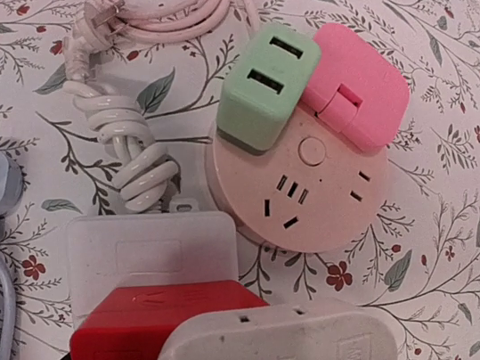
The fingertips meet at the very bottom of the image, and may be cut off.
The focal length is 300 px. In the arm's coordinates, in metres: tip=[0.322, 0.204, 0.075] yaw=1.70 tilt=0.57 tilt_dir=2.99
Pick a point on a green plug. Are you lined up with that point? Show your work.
Green plug: pixel (265, 83)
Spot straight below the gripper: (198, 312)
Gap right in the image ≈ 0.017 m
Gap up in the image ≈ 0.095 m
Image right, in the arm's axes = (cos(yaw), sin(yaw)) = (cos(1.70), sin(1.70)) = (-0.129, 0.992)
Image up, in the arm's axes = (-sin(yaw), cos(yaw)) = (-0.992, -0.129)
Move = gap right * image right + gap up * image up = 0.017 * (-0.129, 0.992) + 0.095 * (-0.992, -0.129) = (-0.096, 0.005) m
New position = tip + move = (0.322, 0.204) + (-0.096, 0.005) = (0.226, 0.209) m
Distance to move = sqrt((-0.096)^2 + 0.005^2) = 0.096 m
Lined up (within 0.02 m)? 0.096 >= 0.02, so no
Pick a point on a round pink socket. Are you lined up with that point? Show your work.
Round pink socket: pixel (305, 196)
Spot straight below the gripper: (198, 312)
Gap right in the image ≈ 0.049 m
Gap up in the image ≈ 0.060 m
Image right, in the arm's axes = (cos(yaw), sin(yaw)) = (cos(1.70), sin(1.70)) = (-0.129, 0.992)
Image up, in the arm's axes = (-sin(yaw), cos(yaw)) = (-0.992, -0.129)
Move = gap right * image right + gap up * image up = 0.049 * (-0.129, 0.992) + 0.060 * (-0.992, -0.129) = (-0.066, 0.041) m
New position = tip + move = (0.322, 0.204) + (-0.066, 0.041) = (0.256, 0.245) m
Distance to move = sqrt((-0.066)^2 + 0.041^2) = 0.078 m
Lined up (within 0.02 m)? 0.078 >= 0.02, so no
